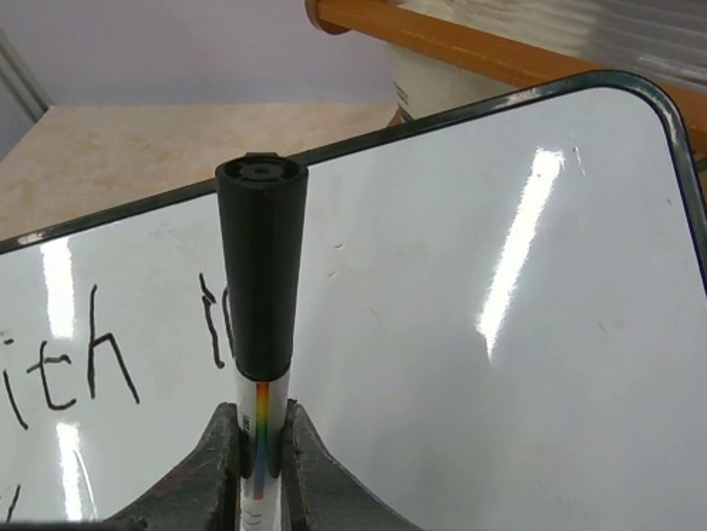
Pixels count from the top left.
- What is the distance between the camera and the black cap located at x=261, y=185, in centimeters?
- 7.6 centimeters
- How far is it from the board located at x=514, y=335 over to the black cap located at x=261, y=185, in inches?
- 5.5 inches
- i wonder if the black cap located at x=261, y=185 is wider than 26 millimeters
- nope
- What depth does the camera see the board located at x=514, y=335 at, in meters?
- 0.188 meters
